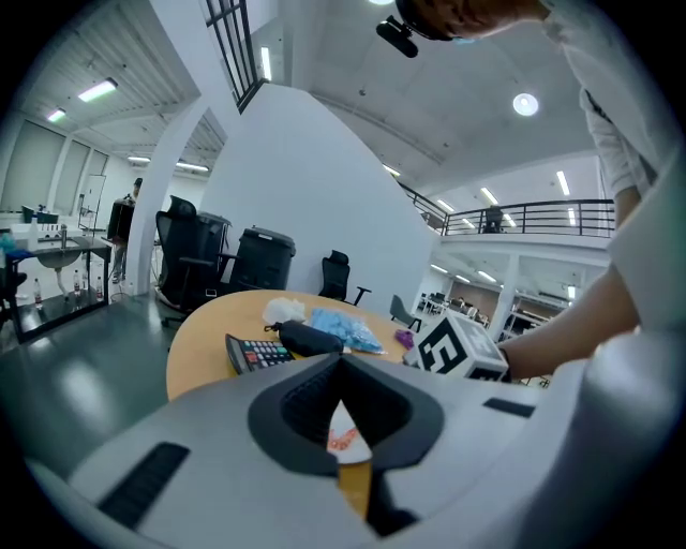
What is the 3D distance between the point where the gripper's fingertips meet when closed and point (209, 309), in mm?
494

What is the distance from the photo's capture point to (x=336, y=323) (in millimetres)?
533

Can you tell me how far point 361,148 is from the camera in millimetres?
2218

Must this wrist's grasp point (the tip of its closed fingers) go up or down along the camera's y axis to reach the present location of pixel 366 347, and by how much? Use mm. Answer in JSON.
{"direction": "down", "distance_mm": 180}

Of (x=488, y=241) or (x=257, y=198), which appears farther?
(x=488, y=241)

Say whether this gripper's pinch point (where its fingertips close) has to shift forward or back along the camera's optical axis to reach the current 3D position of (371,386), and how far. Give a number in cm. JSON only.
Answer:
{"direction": "back", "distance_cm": 3.8}

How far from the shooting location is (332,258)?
228.8 cm

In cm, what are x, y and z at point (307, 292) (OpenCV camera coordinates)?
(-49.9, 26.8, 231.9)

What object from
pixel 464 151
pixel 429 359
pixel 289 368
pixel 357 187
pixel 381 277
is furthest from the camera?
pixel 464 151

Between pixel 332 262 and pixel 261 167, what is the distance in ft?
5.49

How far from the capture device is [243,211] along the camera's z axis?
1.87 meters

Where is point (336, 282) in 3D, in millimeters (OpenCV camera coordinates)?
(-71, 119, 2196)

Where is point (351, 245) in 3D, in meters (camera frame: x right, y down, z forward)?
(0.150, -0.442, 2.435)

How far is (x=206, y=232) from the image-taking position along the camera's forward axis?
1.28m

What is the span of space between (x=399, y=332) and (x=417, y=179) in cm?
584.3

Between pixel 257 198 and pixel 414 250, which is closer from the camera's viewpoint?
pixel 257 198

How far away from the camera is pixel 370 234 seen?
251.3cm

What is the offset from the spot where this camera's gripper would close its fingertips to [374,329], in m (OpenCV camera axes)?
(0.145, 0.204, 0.602)

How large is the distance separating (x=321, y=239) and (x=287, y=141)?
5.074ft

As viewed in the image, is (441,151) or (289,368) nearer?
(289,368)

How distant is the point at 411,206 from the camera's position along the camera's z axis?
269.6 centimetres

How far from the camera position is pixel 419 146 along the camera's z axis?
3654 mm

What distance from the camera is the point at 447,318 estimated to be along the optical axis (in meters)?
0.15

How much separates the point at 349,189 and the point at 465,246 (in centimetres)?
339.5

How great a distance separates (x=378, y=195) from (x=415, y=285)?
1837 millimetres

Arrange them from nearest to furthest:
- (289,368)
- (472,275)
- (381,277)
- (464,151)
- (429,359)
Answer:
1. (289,368)
2. (429,359)
3. (381,277)
4. (464,151)
5. (472,275)

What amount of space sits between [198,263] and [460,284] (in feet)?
22.83
